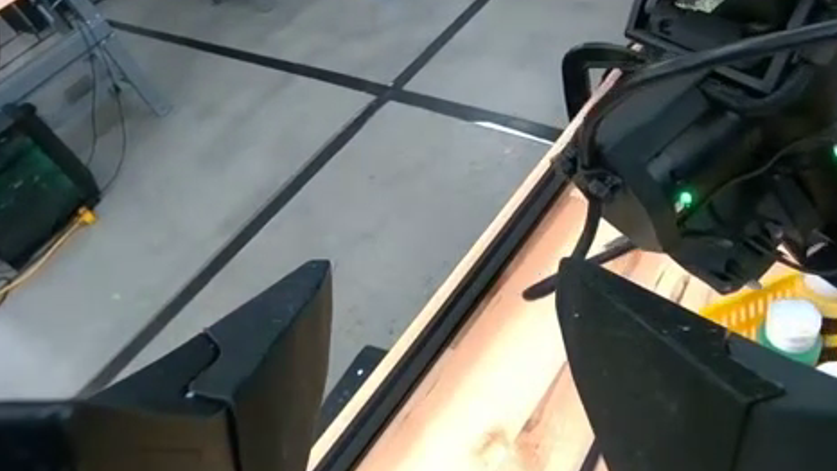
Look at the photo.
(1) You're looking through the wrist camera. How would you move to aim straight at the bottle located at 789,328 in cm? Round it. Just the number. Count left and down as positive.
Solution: -22, +14
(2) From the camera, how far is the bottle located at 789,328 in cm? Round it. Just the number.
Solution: 34
